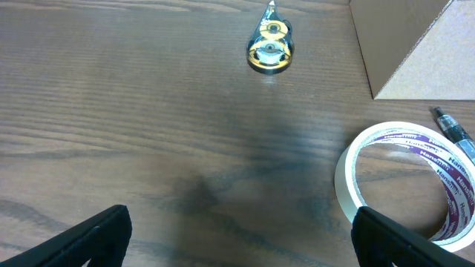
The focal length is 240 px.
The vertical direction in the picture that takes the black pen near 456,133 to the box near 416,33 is up.
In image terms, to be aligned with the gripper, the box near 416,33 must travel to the left.
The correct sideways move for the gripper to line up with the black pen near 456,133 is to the right.
